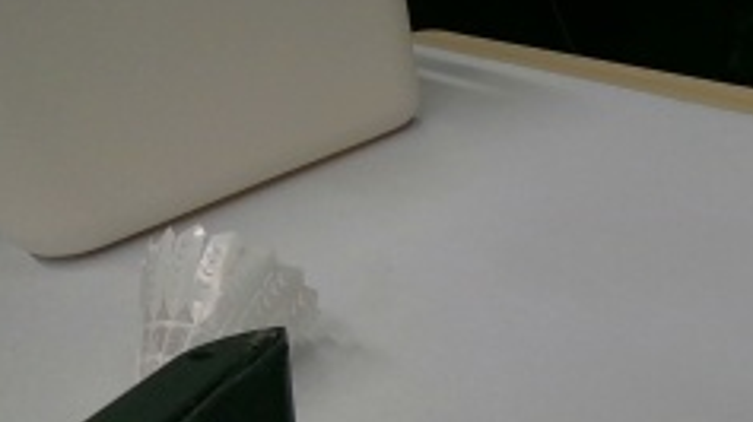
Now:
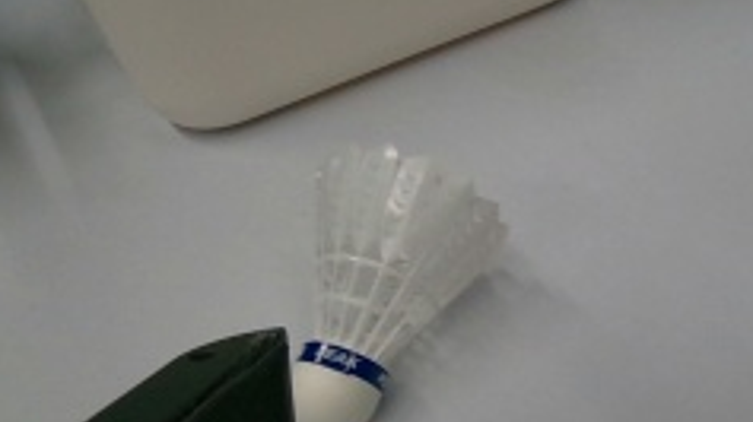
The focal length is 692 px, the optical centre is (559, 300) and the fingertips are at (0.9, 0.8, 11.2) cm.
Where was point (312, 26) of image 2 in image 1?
[161, 159]
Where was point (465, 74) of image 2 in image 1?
[311, 191]
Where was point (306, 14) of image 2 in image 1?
[154, 148]
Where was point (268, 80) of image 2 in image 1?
[121, 208]
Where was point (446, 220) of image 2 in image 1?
[251, 284]
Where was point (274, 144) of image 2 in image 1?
[127, 263]
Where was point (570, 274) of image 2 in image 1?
[385, 334]
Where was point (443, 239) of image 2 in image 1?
[249, 300]
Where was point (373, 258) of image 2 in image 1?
[184, 320]
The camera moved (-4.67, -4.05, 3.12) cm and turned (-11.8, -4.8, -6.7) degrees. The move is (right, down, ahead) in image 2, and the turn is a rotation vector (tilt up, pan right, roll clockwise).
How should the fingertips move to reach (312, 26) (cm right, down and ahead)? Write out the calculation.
In image 1: (161, 159)
Lens distortion: small
With the camera's turn undone = (161, 159) rotated by (11.8, 4.8, 6.7) degrees = (237, -33)
Parallax in x = 237 - 312 = -75 px
Pixels from centre = 237 - 559 = -322 px
Depth = (focal length * move right - pixels from centre * move ahead) / parallax = (692 * (-4.67) - (-322) * 3.12) / (-75) = (-3231.64 - (-1004.64)) / (-75) = -2227 / (-75) = 29.7 cm
Right of the camera = (x - centre x) * depth / focal length = (312 - 559) * 29.7 / 692 = -10.6 cm
Down from the camera = (y - centre y) * depth / focal length = (26 - 300) * 29.7 / 692 = -11.8 cm
From the fingertips = (right, down, depth) - fingertips = (-10.6, -11.8, 29.7) - (0.9, 0.8, 11.2) = (-11.5, -12.6, 18.5) cm
If I closed now, would that point be between the fingertips? no
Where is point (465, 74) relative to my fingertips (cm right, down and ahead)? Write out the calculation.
In image 1: (311, 191)
Lens distortion: small
With the camera's turn undone = (311, 191) rotated by (11.8, 4.8, 6.7) degrees = (385, 16)
Parallax in x = 385 - 465 = -80 px
Pixels from centre = 385 - 559 = -174 px
Depth = (focal length * move right - pixels from centre * move ahead) / parallax = (692 * (-4.67) - (-174) * 3.12) / (-80) = (-3231.64 - (-542.88)) / (-80) = -2688.76 / (-80) = 33.6 cm
Right of the camera = (x - centre x) * depth / focal length = (465 - 559) * 33.6 / 692 = -4.6 cm
Down from the camera = (y - centre y) * depth / focal length = (74 - 300) * 33.6 / 692 = -11.0 cm
From the fingertips = (right, down, depth) - fingertips = (-4.6, -11.0, 33.6) - (0.9, 0.8, 11.2) = (-5.5, -11.8, 22.4) cm
If I closed now, would that point be between the fingertips? no
